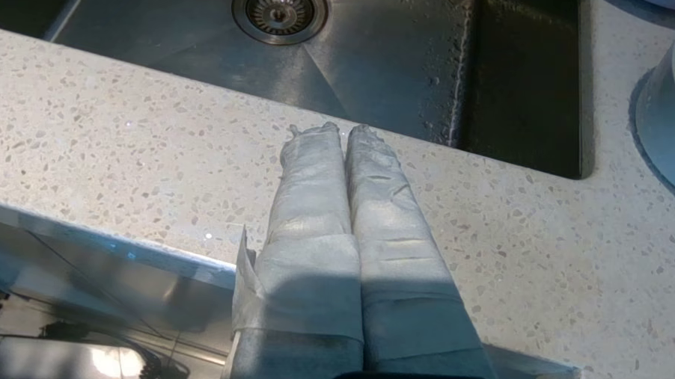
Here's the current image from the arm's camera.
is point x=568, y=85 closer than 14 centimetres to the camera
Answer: no
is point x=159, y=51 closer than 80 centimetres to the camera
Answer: yes
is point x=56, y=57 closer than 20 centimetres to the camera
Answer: no
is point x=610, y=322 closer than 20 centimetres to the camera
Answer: no
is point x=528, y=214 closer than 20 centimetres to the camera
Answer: no
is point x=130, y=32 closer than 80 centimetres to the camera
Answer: yes
